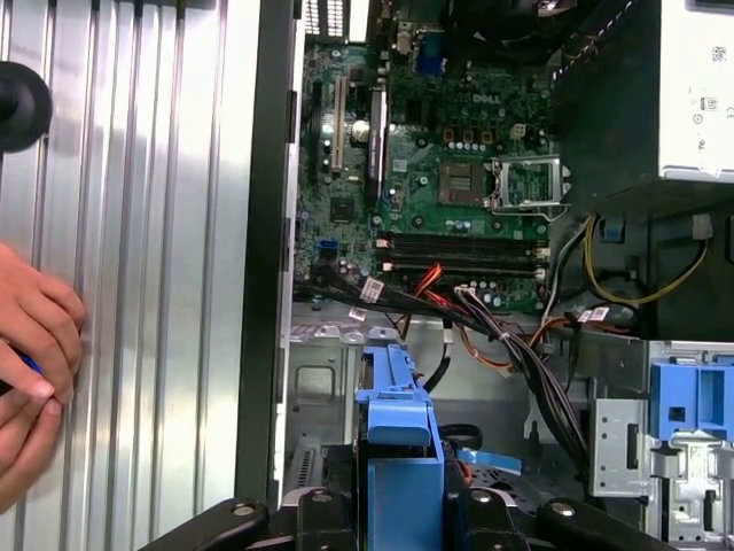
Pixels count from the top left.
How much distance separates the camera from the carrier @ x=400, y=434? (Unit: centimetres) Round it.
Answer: 12 centimetres
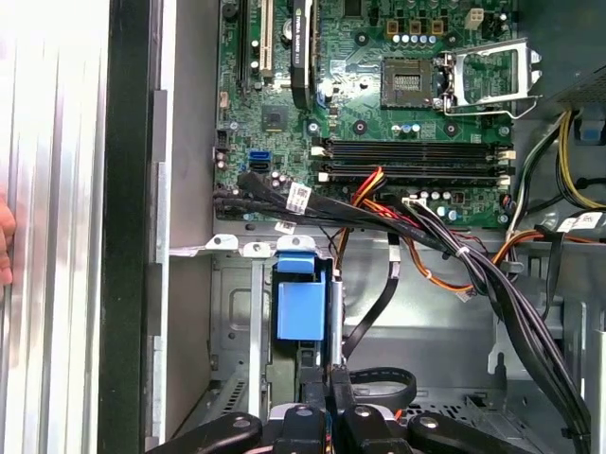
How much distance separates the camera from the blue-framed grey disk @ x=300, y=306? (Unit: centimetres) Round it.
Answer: 17 centimetres
